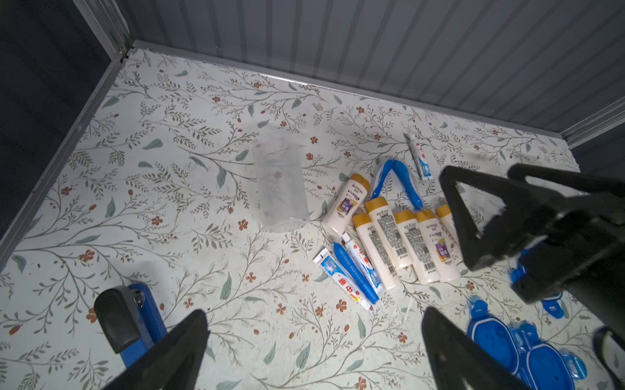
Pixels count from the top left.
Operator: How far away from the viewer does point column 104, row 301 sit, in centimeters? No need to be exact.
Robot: 24 cm
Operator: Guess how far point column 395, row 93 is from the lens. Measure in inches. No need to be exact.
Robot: 22 in
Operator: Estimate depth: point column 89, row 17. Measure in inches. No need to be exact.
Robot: 16 in
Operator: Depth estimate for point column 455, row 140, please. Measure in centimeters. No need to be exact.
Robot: 53 cm
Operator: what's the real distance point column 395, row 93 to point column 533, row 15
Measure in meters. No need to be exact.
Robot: 0.26 m
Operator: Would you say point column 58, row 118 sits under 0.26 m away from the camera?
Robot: no
